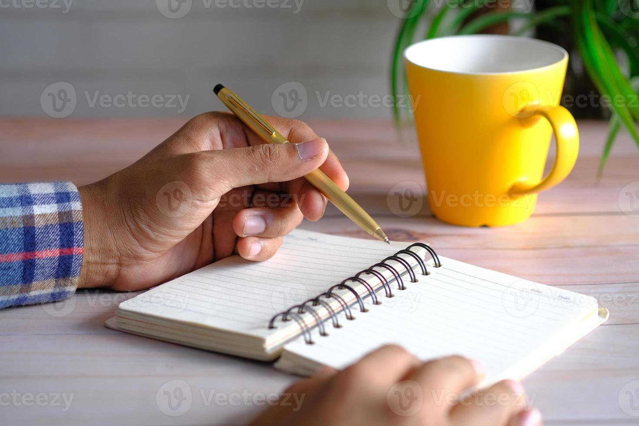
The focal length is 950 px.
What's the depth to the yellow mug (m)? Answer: Approximately 0.499 metres.
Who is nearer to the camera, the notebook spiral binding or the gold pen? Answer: The notebook spiral binding.
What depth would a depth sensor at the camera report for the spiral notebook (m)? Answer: Approximately 0.412 metres.
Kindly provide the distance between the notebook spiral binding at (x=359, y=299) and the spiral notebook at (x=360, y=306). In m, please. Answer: Approximately 0.003 metres.
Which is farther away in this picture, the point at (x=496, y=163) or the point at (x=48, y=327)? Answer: The point at (x=496, y=163).
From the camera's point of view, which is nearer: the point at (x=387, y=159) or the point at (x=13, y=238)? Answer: The point at (x=13, y=238).
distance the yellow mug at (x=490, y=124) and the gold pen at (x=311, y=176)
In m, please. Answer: Approximately 0.100 metres.
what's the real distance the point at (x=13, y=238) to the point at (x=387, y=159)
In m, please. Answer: Approximately 0.283 metres.
